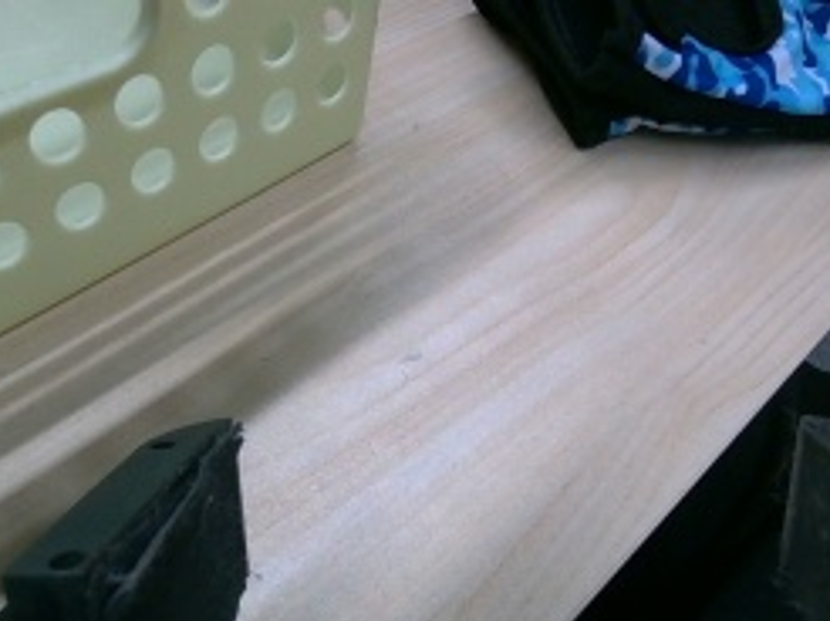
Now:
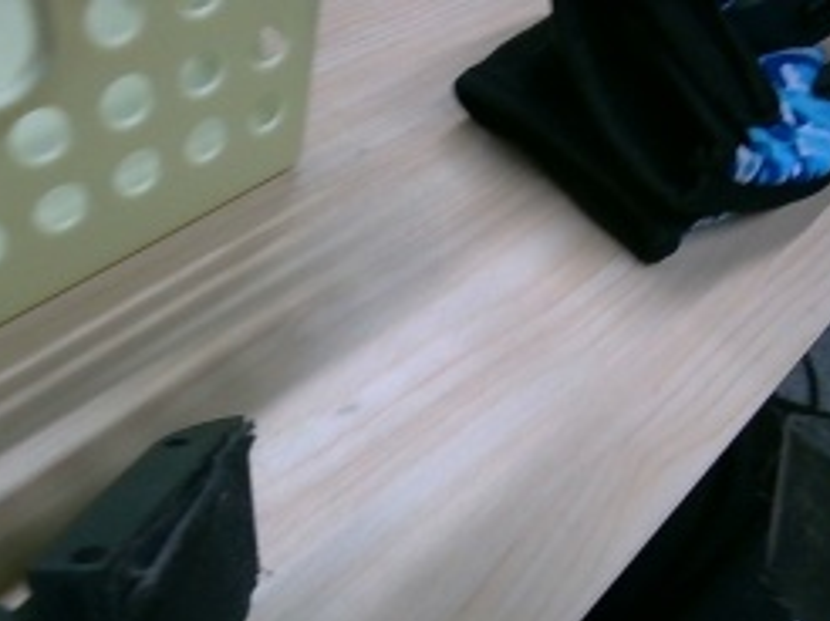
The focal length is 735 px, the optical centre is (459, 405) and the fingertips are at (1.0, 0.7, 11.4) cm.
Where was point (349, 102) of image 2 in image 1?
[405, 80]
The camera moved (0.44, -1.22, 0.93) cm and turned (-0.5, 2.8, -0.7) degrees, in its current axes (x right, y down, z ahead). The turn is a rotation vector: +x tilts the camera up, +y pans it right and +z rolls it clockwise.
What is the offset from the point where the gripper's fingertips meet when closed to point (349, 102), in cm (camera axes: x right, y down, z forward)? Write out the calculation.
Match in image 1: (405, 80)
Lens distortion: small
With the camera's turn undone = (405, 80) rotated by (0.5, -2.8, 0.7) degrees = (373, 70)
Shift in y = 70 - 102 = -32 px
Pixels from centre = 70 - 405 = -335 px
Depth = (focal length * move down - pixels from centre * move ahead) / shift = (735 * (-1.22) - (-335) * 0.93) / (-32) = (-896.7 - (-311.55)) / (-32) = -585.15 / (-32) = 18.3 cm
Right of the camera = (x - centre x) * depth / focal length = (349 - 459) * 18.3 / 735 = -2.7 cm
Down from the camera = (y - centre y) * depth / focal length = (102 - 405) * 18.3 / 735 = -7.5 cm
From the fingertips = (right, down, depth) - fingertips = (-2.7, -7.5, 18.3) - (1.0, 0.7, 11.4) = (-3.7, -8.2, 6.9) cm
Is that point where the fingertips would close? no
